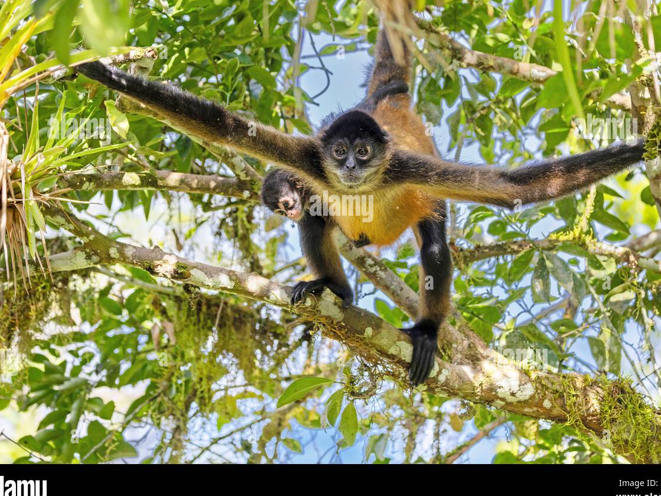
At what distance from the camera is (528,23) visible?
15.9 ft

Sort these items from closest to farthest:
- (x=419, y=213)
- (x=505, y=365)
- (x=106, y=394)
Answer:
1. (x=505, y=365)
2. (x=419, y=213)
3. (x=106, y=394)

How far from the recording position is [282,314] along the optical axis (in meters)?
5.91

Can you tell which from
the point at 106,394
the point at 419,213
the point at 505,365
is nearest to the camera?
the point at 505,365

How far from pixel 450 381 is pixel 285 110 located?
2.73m

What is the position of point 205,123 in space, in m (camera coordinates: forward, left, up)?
(3.62, 0.61, 0.61)

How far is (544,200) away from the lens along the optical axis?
3.82 m

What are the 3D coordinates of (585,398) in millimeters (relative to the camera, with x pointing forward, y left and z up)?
(4023, -1388, -816)

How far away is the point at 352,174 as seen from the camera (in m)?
4.79

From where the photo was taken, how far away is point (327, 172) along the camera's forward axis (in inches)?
192

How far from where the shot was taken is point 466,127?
5.71 meters

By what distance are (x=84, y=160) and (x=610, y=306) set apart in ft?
11.8

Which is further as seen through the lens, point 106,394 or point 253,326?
point 106,394

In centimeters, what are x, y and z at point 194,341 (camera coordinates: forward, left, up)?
(569, 104, -72)

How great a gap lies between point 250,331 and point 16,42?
347cm

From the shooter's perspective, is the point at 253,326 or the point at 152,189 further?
the point at 253,326

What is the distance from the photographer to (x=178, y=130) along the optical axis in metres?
3.78

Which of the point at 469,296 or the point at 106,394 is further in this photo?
the point at 106,394

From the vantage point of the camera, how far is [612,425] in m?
3.95

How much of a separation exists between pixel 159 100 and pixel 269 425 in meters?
3.26

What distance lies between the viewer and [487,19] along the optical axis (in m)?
5.46

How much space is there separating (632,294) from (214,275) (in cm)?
293

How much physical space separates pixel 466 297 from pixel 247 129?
94.0 inches
